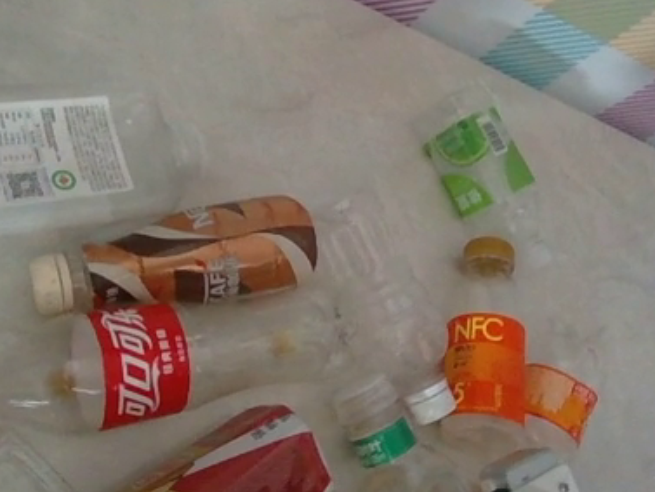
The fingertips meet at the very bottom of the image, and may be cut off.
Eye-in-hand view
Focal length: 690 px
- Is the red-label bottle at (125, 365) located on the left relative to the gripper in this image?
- Yes.
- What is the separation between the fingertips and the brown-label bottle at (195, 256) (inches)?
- 12.1 inches.
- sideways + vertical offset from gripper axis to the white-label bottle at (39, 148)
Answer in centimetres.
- In gripper coordinates, pointing the fingers straight at the white-label bottle at (39, 148) calls for a shift of 15.4 centimetres left and 5.4 centimetres down.
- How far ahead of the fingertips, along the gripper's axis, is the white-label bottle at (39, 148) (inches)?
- Approx. 11.0 inches.
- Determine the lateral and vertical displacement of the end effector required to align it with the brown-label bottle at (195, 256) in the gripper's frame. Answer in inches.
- The sideways and vertical offset from the gripper's axis to the brown-label bottle at (195, 256) is 2.9 inches left and 4.7 inches down.
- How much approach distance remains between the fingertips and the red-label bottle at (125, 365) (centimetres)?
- That'd be 20.5 centimetres.
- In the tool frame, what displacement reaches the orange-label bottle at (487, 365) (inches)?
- Go 4.5 inches right, 8.9 inches down and 12.3 inches forward.
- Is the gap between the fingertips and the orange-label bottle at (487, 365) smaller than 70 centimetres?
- Yes.
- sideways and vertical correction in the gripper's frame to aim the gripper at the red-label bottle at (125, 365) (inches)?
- The sideways and vertical offset from the gripper's axis to the red-label bottle at (125, 365) is 3.9 inches left and 5.6 inches down.
